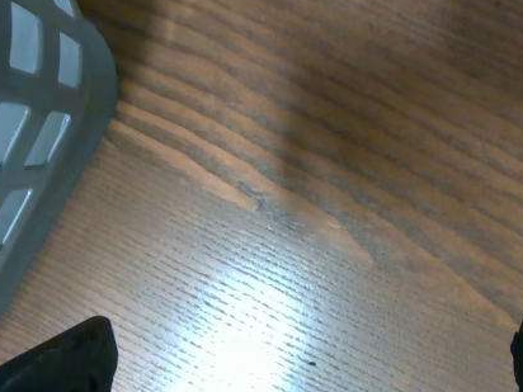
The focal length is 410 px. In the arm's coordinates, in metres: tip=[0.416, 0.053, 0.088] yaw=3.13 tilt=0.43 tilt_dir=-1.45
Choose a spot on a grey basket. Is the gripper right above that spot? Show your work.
Grey basket: pixel (9, 86)
Where the gripper would land: (322, 261)
Error right in the picture ≈ -0.091 m
Error up in the picture ≈ 0.064 m
Picture right, in the arm's axes = (cos(yaw), sin(yaw)) = (cos(3.13), sin(3.13)) = (-1.000, 0.012)
Picture up, in the arm's axes = (-sin(yaw), cos(yaw)) = (-0.012, -1.000)
Move = error right * picture right + error up * picture up = -0.091 * (-1.000, 0.012) + 0.064 * (-0.012, -1.000) = (0.090, -0.065) m
Goal = tip + move = (0.416, 0.053) + (0.090, -0.065) = (0.506, -0.012) m
Distance to move = sqrt(0.090^2 + (-0.065)^2) = 0.111 m
Lined up (within 0.02 m)? 0.111 >= 0.02, so no
